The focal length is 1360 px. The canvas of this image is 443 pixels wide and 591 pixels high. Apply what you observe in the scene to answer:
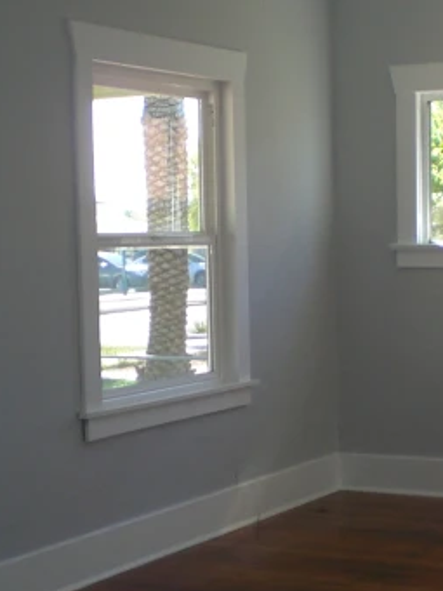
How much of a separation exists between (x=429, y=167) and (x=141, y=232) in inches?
74.6

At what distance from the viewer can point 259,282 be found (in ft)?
21.7

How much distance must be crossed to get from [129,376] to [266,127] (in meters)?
1.56

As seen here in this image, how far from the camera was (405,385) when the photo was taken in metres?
7.15

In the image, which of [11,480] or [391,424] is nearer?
[11,480]

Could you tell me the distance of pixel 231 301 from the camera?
640 centimetres

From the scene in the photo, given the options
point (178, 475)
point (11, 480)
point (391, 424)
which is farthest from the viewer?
point (391, 424)

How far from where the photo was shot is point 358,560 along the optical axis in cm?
571

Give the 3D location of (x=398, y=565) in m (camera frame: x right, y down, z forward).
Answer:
(0.74, 1.13, 5.61)

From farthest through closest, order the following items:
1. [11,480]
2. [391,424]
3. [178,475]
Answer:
[391,424]
[178,475]
[11,480]

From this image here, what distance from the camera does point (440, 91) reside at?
22.9ft

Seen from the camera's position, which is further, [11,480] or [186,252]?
[186,252]

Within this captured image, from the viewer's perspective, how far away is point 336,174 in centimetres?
728

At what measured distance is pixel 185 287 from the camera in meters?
6.19

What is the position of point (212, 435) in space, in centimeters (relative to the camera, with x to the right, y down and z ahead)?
(-4, 64, 625)

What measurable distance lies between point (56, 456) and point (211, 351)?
132 cm

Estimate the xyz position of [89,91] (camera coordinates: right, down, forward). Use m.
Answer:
(-0.52, -0.80, 5.44)

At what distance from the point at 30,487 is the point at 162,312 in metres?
1.21

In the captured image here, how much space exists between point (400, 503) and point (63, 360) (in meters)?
2.35

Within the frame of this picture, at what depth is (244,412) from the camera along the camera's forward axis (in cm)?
650

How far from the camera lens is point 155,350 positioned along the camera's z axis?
5.99m

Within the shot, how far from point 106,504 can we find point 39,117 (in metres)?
1.57

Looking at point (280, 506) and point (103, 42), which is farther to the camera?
point (280, 506)
